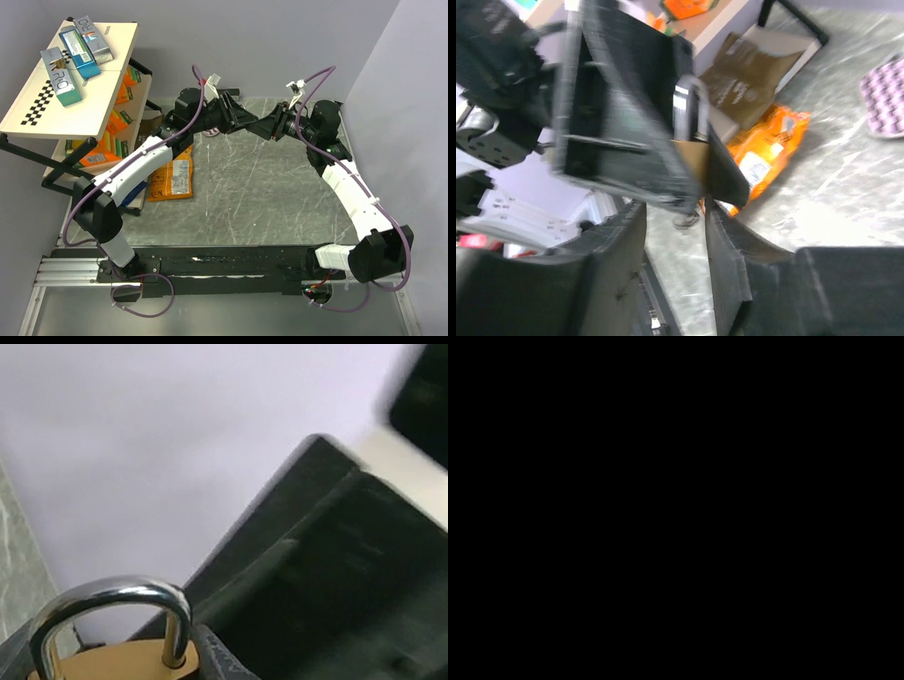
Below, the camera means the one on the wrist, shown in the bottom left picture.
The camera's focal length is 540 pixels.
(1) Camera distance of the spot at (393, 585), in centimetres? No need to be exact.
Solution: roughly 18 centimetres
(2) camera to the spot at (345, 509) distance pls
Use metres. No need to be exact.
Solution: roughly 0.18 metres
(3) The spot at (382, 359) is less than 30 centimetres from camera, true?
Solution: no
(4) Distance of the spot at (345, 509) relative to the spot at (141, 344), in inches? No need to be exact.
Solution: roughly 19 inches
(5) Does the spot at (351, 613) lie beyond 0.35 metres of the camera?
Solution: no
